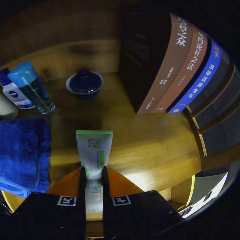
So how far away from us is the dark blue lidded bowl located at 84,85 in this picture? Round it. Reply in plain English.
Answer: The camera sees the dark blue lidded bowl located at 84,85 at a depth of 19 cm.
Give the depth of point 33,63 relative to the camera. Round it. Reply in plain English.
Answer: The camera is separated from point 33,63 by 17 cm.
please estimate depth for the folded deep-blue terry towel located at 11,154
Round it. Reply in plain English.
Answer: In camera coordinates, the folded deep-blue terry towel located at 11,154 has a depth of 9 cm.
Which of the warm brown wooden countertop located at 146,146 and point 39,83 is at the greater distance from the camera? Reply in plain English.
Answer: From the camera's viewpoint, the farther of the warm brown wooden countertop located at 146,146 and point 39,83 is the warm brown wooden countertop located at 146,146.
What is the distance between the camera and point 169,135? Round it. Reply in plain English.
Answer: In camera coordinates, point 169,135 has a depth of 22 cm.
What's the camera's distance to point 141,139? Round it. Reply in plain English.
Answer: The estimated depth of point 141,139 from the camera is 21 cm.
